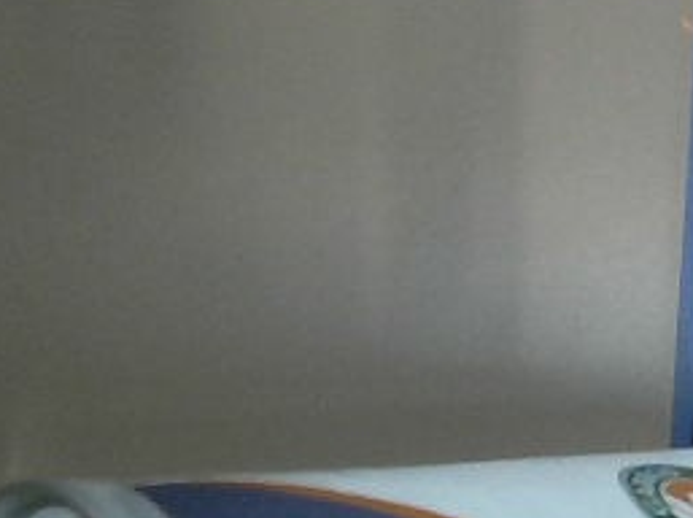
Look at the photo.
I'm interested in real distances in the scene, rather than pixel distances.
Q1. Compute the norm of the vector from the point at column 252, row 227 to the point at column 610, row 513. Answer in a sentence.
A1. I'd say 7.0 centimetres.

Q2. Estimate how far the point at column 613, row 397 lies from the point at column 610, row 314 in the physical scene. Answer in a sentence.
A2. I get 1.7 centimetres.

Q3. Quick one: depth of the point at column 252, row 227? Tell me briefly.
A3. Roughly 19.9 centimetres from the viewpoint.

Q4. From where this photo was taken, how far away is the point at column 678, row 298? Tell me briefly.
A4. Approximately 26.4 centimetres.

